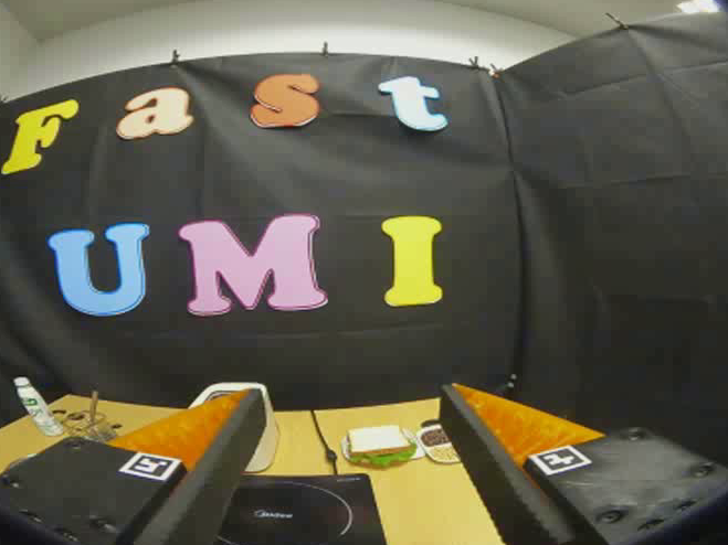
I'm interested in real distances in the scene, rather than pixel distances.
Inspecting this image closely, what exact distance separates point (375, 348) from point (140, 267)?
0.650 metres

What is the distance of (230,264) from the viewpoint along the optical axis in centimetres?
74.7

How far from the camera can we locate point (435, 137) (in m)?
0.835

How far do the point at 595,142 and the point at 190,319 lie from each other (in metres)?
1.124

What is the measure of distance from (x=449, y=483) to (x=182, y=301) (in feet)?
2.403

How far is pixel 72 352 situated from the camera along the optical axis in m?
0.657

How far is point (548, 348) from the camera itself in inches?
30.89

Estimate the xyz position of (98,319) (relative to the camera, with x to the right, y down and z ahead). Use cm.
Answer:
(-72.0, 14.4, 67.8)

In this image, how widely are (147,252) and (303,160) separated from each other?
473 mm

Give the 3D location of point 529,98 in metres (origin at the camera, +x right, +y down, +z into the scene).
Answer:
(0.487, -0.569, 0.733)

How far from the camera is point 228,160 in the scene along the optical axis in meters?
0.729

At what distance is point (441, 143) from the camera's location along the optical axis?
0.839 metres

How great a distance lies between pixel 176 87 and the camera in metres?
0.687

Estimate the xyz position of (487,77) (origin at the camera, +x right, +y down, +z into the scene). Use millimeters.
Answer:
(423, -735, 856)

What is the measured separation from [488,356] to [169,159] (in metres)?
1.077

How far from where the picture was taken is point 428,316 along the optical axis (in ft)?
2.786

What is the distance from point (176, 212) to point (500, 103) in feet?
3.309

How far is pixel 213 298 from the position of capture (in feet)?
2.442
